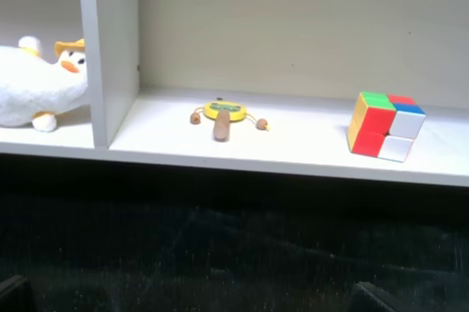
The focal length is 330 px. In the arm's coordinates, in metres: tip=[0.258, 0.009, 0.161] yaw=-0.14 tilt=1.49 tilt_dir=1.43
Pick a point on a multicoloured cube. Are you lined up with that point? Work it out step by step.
Multicoloured cube: pixel (388, 118)
Going straight down, the gripper lands: below the picture
Gap right in the picture: about 0.176 m
Gap up in the picture: about 0.220 m
Picture right, in the arm's axes = (cos(yaw), sin(yaw)) = (cos(-0.14), sin(-0.14)) = (0.990, -0.140)
Picture up, in the arm's axes = (-sin(yaw), cos(yaw)) = (0.140, 0.990)
Move = gap right * picture right + gap up * picture up = 0.176 * (0.990, -0.140) + 0.220 * (0.140, 0.990) = (0.205, 0.193) m
Target = tip + move = (0.258, 0.009) + (0.205, 0.193) = (0.463, 0.202) m
Length of the move = sqrt(0.205^2 + 0.193^2) = 0.282 m
Lined up (within 0.02 m)? 0.282 >= 0.02, so no
